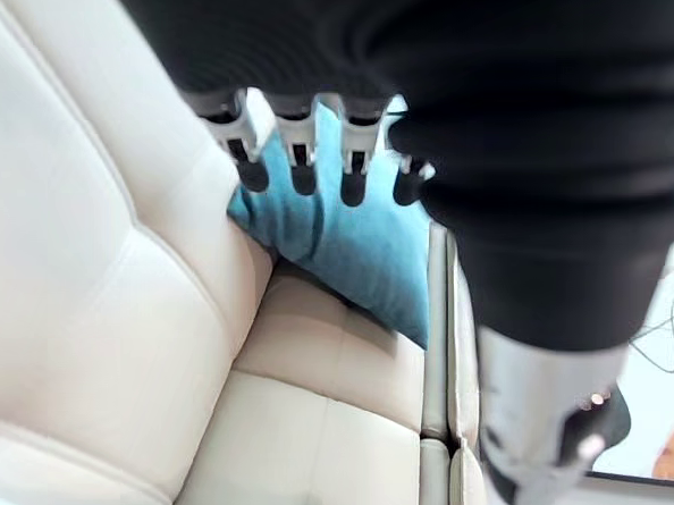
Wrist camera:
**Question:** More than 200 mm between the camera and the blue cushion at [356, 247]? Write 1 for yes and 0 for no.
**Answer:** 1

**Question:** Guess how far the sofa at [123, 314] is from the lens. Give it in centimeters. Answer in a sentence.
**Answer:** The distance between the lens and the sofa at [123, 314] is 31.3 cm.

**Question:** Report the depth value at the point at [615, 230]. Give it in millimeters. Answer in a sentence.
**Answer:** In this image, the depth of the point at [615, 230] is roughly 73 mm.

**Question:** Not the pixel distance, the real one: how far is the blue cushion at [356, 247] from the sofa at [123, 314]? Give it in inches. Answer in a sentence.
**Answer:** The real-world distance between the blue cushion at [356, 247] and the sofa at [123, 314] is approximately 11.7 in.

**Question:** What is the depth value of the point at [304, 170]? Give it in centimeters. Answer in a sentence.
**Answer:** From the viewpoint of this photo, the point at [304, 170] is 20.7 cm away.

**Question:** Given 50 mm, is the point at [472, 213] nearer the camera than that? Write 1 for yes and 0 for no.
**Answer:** 0

